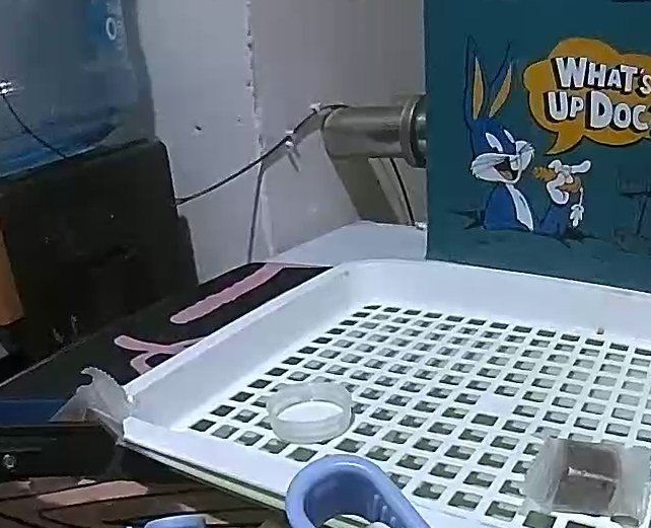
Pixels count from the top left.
Operator: Distance of point [532, 432] relative to point [102, 438], in mm? A rough figure will do. Reply in plain English.
Robot: distance from point [102, 438] to point [532, 432] is roughly 189 mm
Operator: At what distance from the camera does point [532, 432] appear, in mm? A rough figure will do. Reply in plain English.
Robot: The camera is separated from point [532, 432] by 271 mm.
Operator: Find the depth of point [196, 74]. [mm] A rough figure will do. Reply in plain English.
Robot: The z-distance from the camera to point [196, 74] is 664 mm.
Operator: Which of these is closer to the viewer: point [607, 495] or point [169, 209]? Reply in plain English.
Robot: Between point [169, 209] and point [607, 495], the nearer to the camera turns out to be point [607, 495].
Operator: Hey, which is nearer the camera, point [102, 438] or point [516, 336]? Reply in plain English.
Robot: Point [102, 438] and point [516, 336] differ in depth, and the closer of them is point [102, 438].
Operator: Can you tell how far point [130, 38] is from the camera, in mm? A rough figure will do. Reply in plain English.
Robot: The distance from the camera to point [130, 38] comes out to 704 mm.
